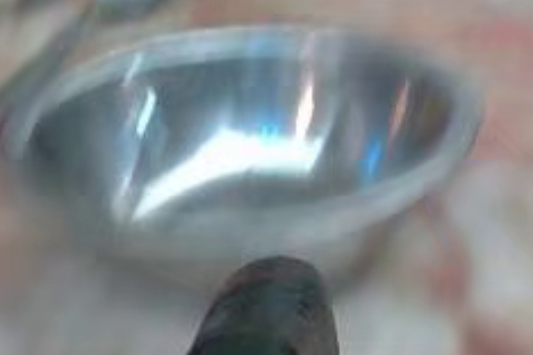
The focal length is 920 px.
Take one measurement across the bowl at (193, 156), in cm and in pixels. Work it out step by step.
Physical size ≈ 11.7 cm
Edges: (4, 164), (472, 146)
Apparent size = √((472 - 4)² + (164 - 146)²) = 468 px
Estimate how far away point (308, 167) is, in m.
0.278
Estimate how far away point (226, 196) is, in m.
0.274
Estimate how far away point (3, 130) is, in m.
0.242
